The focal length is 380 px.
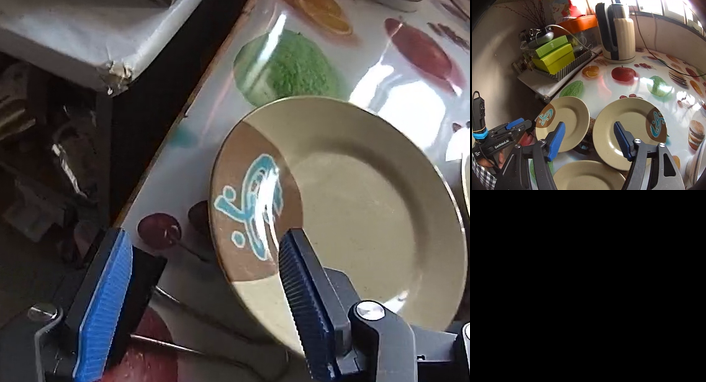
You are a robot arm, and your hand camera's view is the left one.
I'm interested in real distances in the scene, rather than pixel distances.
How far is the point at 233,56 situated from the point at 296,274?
17.5 cm

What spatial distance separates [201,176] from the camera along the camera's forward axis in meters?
0.185

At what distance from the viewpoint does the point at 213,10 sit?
1.040 ft

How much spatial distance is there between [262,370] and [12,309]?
0.689 metres

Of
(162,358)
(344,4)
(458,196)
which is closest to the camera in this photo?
(162,358)

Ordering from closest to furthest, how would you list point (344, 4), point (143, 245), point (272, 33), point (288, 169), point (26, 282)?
1. point (143, 245)
2. point (288, 169)
3. point (272, 33)
4. point (344, 4)
5. point (26, 282)

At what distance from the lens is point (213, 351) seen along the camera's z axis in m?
0.147

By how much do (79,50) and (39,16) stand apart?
47 mm

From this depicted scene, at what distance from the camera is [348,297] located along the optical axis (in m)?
0.088

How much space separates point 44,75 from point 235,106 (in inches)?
14.88

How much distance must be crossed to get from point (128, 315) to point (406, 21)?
37.8 cm

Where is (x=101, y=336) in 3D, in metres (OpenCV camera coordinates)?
(-0.031, 0.037, 0.085)

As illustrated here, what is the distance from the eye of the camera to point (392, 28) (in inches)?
12.75

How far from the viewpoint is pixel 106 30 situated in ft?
0.718

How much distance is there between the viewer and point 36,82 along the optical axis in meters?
0.439

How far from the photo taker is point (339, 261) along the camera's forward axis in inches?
6.90

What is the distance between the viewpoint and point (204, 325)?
15.1cm

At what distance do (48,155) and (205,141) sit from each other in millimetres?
328

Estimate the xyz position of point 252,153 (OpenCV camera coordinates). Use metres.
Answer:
(0.008, -0.018, 0.180)

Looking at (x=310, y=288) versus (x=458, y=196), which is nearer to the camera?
(x=310, y=288)

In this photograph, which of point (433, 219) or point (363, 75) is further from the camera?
point (363, 75)

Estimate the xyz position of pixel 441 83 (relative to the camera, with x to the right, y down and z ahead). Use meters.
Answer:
(0.190, -0.090, 0.300)
